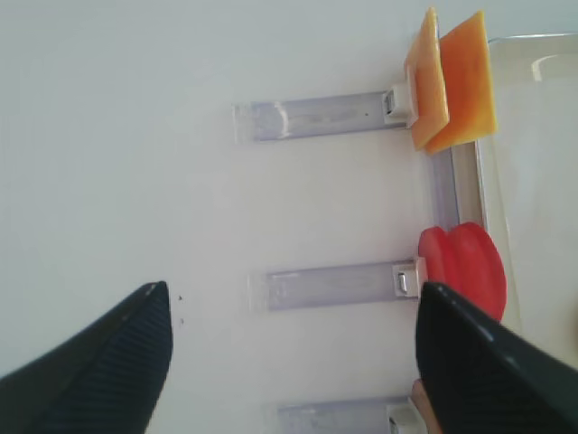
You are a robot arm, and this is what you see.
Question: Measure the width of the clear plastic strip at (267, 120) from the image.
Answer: 1.3 inches

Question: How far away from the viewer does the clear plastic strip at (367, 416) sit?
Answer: 14.8 inches

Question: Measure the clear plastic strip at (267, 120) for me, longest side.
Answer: 5.3 inches

